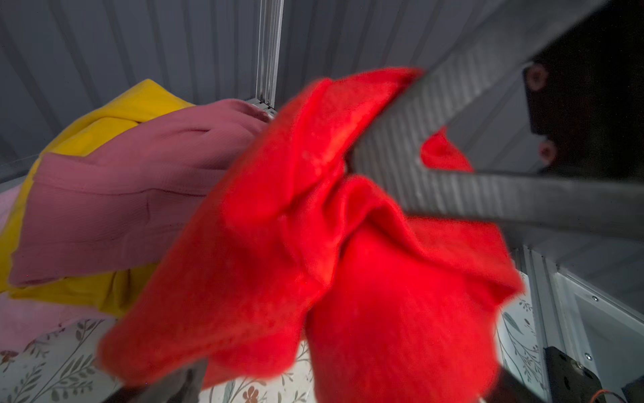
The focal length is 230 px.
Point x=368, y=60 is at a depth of 0.47 m.
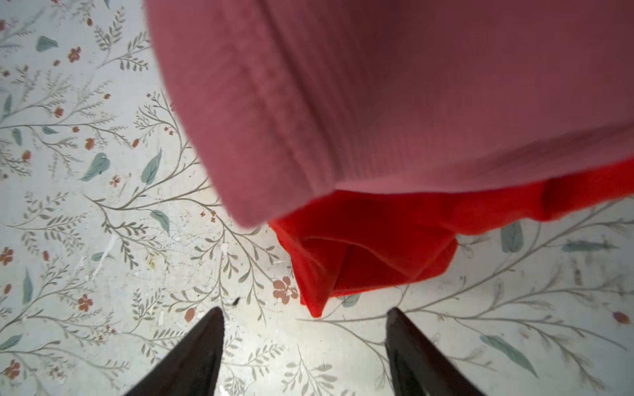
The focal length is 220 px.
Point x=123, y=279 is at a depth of 0.19 m.
